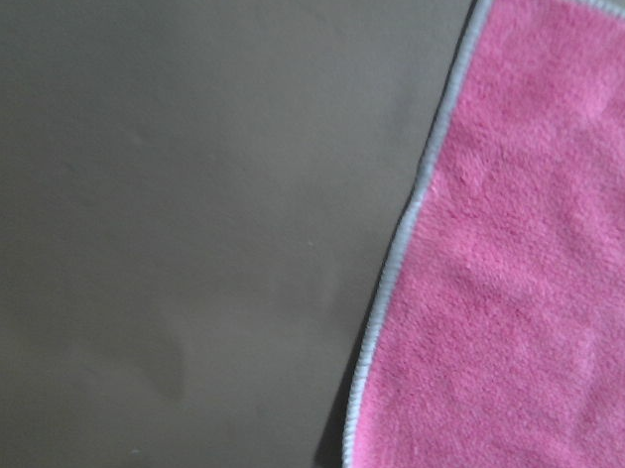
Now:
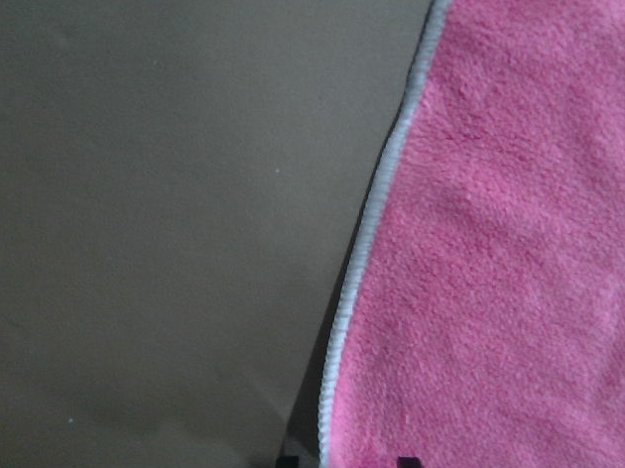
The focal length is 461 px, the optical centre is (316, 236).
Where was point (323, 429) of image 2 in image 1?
[347, 460]
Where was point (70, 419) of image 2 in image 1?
[138, 450]
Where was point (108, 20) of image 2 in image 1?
[174, 122]
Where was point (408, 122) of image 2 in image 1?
[418, 204]
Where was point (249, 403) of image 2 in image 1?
[285, 436]
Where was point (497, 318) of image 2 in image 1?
[492, 365]
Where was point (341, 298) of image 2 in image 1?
[362, 350]
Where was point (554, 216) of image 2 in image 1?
[539, 280]
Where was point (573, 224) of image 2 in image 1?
[556, 287]
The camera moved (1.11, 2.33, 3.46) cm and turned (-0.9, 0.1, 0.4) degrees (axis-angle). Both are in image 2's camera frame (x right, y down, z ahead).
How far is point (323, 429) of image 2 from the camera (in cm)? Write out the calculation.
In image 1: (347, 460)
Lens distortion: small
Without the rotation = (347, 460) rotated by (0.9, -0.1, -0.4) degrees = (347, 451)
Disparity in x = 347 - 323 = 24 px
Pixels from centre = 347 - 316 = 31 px
Depth = (focal length * move right - pixels from centre * move ahead) / disparity = (461 * 1.11 - 31 * 3.46) / 24 = (511.71 - 107.26) / 24 = 404.45 / 24 = 16.9 cm
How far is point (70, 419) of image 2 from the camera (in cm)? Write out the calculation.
In image 1: (138, 450)
Lens distortion: small
Without the rotation = (138, 450) rotated by (0.9, -0.1, -0.4) degrees = (140, 443)
Disparity in x = 140 - 70 = 70 px
Pixels from centre = 140 - 316 = -176 px
Depth = (focal length * move right - pixels from centre * move ahead) / disparity = (461 * 1.11 - (-176) * 3.46) / 70 = (511.71 - (-608.96)) / 70 = 1120.67 / 70 = 16.0 cm
